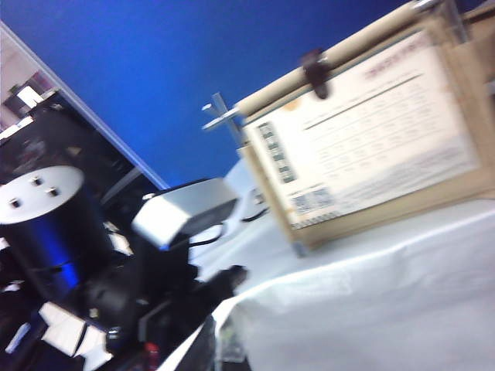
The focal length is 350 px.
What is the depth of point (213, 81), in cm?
48.6
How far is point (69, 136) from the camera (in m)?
1.184
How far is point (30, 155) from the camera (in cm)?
114.3
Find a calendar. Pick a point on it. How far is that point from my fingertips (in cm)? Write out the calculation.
Where the fingertips would meet: pixel (219, 321), depth ≈ 9.6 cm
Calendar: pixel (387, 137), depth ≈ 27.8 cm
Forward = object depth − fingertip depth = 27.8 − 9.6 = 18.2 cm
Right of the fingertips ≈ 11.6 cm
Down from the fingertips ≈ -7.4 cm
Straight-line distance = √(forward² + right² + down²) = √(18.2² + 11.6² + (-7.4)²) = 22.8 cm
